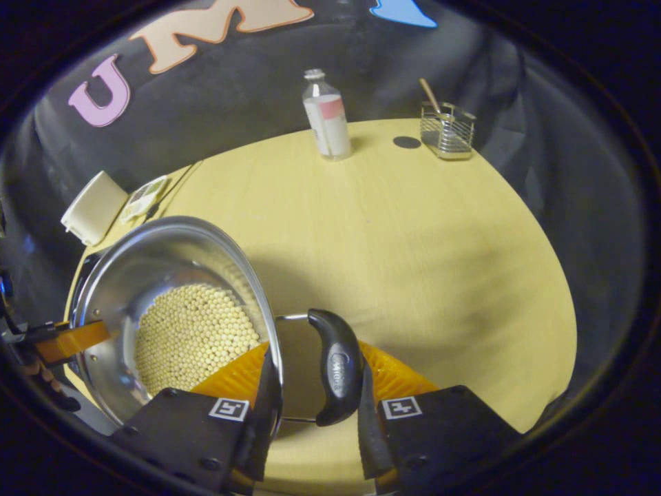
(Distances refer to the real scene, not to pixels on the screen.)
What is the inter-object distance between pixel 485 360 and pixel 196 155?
0.745m

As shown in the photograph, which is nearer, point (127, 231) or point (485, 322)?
point (485, 322)

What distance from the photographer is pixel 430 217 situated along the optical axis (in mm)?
261

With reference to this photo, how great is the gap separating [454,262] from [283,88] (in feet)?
1.609

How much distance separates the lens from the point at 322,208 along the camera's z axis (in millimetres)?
303

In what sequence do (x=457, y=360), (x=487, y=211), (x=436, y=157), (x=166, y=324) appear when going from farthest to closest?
1. (x=436, y=157)
2. (x=487, y=211)
3. (x=166, y=324)
4. (x=457, y=360)

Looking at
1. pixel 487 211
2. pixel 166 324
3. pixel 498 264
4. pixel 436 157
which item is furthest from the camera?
pixel 436 157

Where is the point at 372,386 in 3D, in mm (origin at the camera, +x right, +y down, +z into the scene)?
(20, 70, 80)

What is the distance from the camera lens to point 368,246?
0.254m

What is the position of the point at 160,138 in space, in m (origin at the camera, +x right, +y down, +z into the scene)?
(-0.439, -0.337, 0.384)

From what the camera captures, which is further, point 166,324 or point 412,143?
point 412,143

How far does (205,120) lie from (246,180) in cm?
25.0

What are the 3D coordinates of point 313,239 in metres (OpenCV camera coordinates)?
(-0.021, -0.012, 0.274)

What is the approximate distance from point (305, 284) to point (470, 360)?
201mm

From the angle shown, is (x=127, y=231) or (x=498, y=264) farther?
(x=127, y=231)

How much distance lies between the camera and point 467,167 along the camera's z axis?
0.998 ft

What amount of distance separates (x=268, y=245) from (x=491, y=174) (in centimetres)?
38.8

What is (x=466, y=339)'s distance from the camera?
6.72 inches

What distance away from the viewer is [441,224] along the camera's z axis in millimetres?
253

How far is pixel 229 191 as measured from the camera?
37.5cm

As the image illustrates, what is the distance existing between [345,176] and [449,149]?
0.188m

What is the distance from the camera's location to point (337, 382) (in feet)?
0.306

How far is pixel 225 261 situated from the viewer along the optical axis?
0.520 ft
